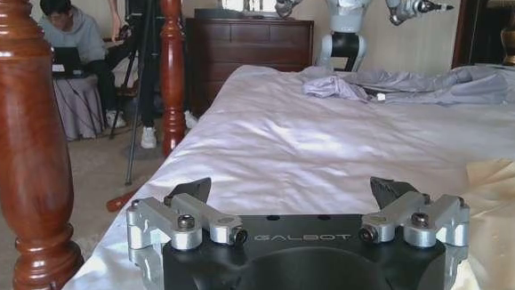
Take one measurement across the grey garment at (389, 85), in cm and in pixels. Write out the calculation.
Real span ~ 70.5 cm
Endpoints: (303, 86), (507, 85)
Apparent span = sqrt((507 - 303)**2 + (86 - 85)**2) = 204 px
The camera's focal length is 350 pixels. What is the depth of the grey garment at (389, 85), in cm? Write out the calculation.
Distance = focal length * real span / apparent span = 350 * 70.5 / 204 = 121.0 cm
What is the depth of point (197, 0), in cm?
361.3
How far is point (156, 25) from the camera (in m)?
2.27
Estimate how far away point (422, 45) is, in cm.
374.2
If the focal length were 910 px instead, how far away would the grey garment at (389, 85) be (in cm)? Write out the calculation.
Distance = focal length * real span / apparent span = 910 * 70.5 / 204 = 314.5 cm
